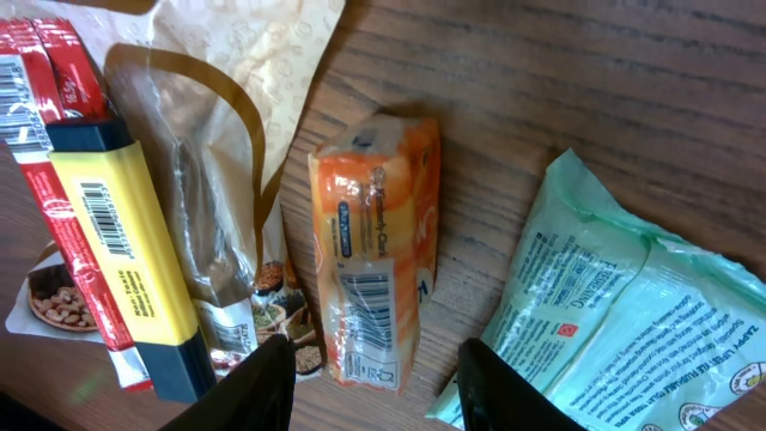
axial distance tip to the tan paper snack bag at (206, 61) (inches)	1.9
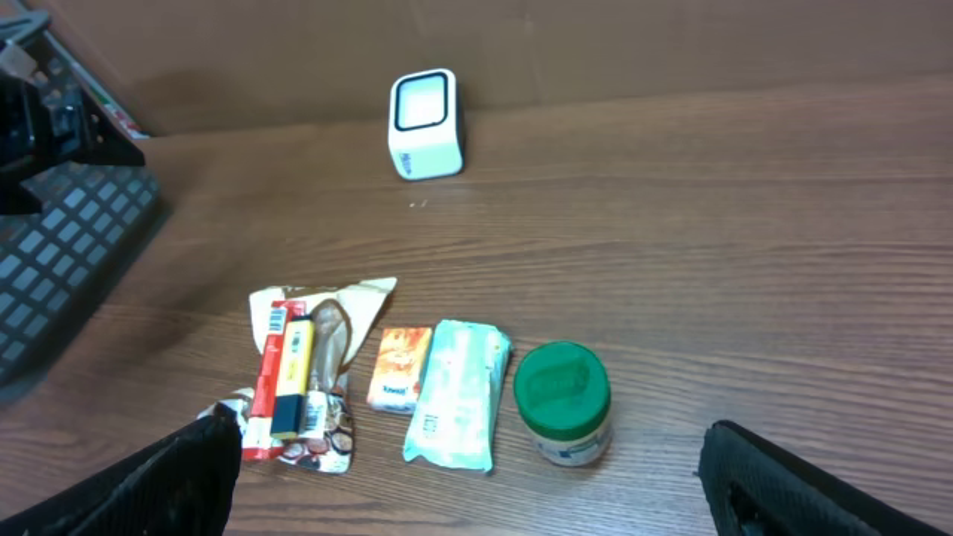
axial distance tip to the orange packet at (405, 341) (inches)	12.4
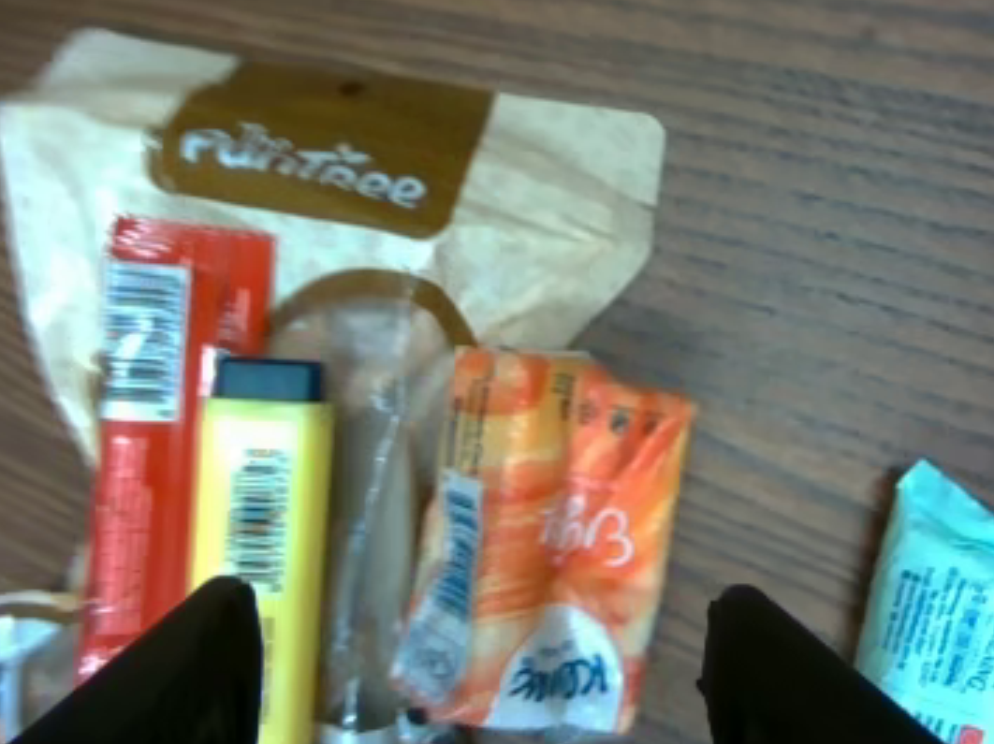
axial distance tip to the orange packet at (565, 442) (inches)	3.2
